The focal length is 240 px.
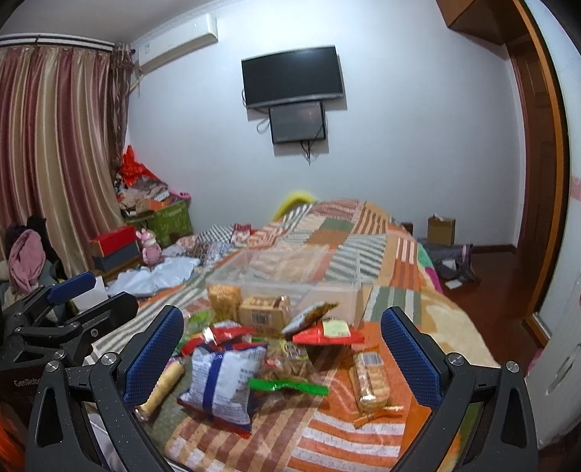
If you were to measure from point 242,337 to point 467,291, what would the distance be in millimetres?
1599

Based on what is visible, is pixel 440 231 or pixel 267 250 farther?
pixel 440 231

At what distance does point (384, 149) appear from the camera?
5.159ft

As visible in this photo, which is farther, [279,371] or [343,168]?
[343,168]

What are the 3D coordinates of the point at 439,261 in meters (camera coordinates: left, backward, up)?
(-1.026, -1.386, -0.162)

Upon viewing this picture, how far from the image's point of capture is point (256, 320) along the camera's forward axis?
335 millimetres

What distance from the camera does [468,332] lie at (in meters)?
0.282

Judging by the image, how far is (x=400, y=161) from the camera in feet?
5.178

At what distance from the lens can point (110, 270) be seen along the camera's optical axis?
1000 mm

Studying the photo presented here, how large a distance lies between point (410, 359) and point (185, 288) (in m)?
0.554

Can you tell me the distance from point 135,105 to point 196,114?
2.710 feet

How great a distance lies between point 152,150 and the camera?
189.1 cm

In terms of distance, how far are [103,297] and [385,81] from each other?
2.116 metres

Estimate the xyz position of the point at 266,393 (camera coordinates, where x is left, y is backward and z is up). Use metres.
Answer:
(0.026, -0.219, -0.174)

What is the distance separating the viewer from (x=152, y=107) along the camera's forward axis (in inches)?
68.38

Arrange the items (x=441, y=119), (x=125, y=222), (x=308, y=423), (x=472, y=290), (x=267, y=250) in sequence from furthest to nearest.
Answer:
1. (x=125, y=222)
2. (x=441, y=119)
3. (x=472, y=290)
4. (x=267, y=250)
5. (x=308, y=423)

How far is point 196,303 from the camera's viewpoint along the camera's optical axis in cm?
45.1

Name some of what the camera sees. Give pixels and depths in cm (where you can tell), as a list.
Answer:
- cracker sleeve (370, 379): 21.1 cm
- blue-white bag (222, 379): 19.1 cm
- clear plastic bin (287, 273)
